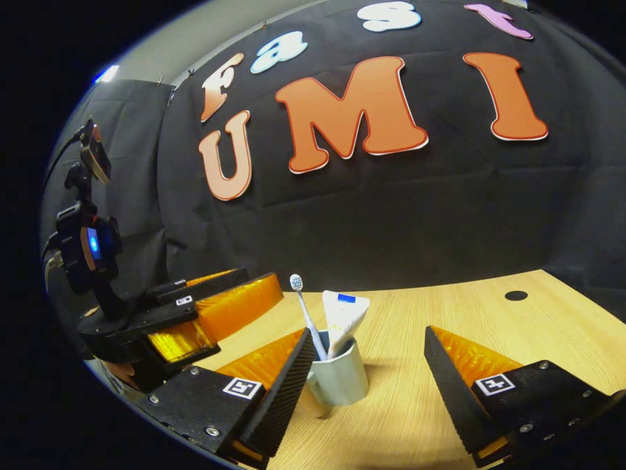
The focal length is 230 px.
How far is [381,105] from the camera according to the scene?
0.440 meters

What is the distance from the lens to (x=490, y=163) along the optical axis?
0.356 metres

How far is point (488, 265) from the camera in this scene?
1.418 ft

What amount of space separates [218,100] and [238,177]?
1.465 feet

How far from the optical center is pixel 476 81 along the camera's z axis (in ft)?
0.960

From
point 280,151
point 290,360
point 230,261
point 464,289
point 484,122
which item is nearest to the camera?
point 290,360

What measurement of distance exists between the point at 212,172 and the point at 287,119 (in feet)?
1.393

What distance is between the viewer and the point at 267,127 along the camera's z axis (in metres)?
0.637

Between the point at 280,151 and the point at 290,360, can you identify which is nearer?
the point at 290,360

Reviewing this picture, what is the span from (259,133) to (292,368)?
0.739 metres

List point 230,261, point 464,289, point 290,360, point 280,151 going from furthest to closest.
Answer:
point 230,261
point 280,151
point 464,289
point 290,360

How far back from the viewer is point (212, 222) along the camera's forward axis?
0.913m

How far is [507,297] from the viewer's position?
32.1 cm

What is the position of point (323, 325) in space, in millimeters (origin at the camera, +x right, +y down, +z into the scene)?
(15, 225, 459)

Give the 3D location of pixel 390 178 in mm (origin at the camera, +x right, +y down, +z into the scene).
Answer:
(183, -155, 499)

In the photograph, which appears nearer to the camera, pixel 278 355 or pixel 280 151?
pixel 278 355

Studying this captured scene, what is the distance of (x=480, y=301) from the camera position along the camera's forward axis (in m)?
0.356

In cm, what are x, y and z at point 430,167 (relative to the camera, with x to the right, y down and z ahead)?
(26.2, -17.9, 44.0)

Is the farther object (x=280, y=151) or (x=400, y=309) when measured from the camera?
(x=280, y=151)

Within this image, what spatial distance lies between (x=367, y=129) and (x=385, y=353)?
547 mm

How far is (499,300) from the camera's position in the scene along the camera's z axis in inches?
12.70

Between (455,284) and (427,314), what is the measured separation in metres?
0.173

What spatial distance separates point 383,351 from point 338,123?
0.589 m
